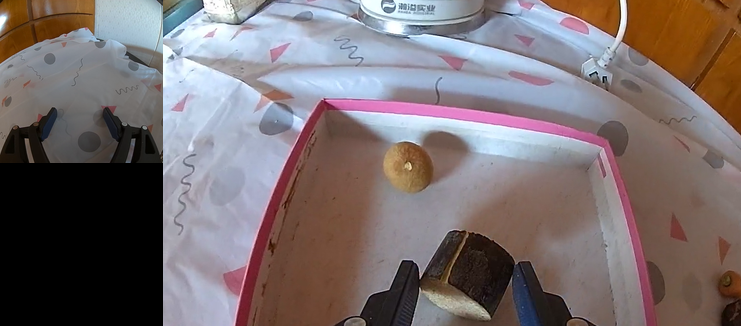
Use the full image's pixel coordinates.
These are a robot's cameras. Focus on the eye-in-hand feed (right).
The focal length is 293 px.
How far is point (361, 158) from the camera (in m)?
0.161
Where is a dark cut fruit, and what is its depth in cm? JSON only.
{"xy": [467, 274], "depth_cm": 10.4}
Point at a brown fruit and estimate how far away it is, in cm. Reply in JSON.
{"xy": [406, 166], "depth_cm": 14.0}
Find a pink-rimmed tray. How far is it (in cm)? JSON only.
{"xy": [274, 221], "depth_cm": 11.1}
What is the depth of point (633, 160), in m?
0.205
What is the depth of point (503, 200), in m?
0.162
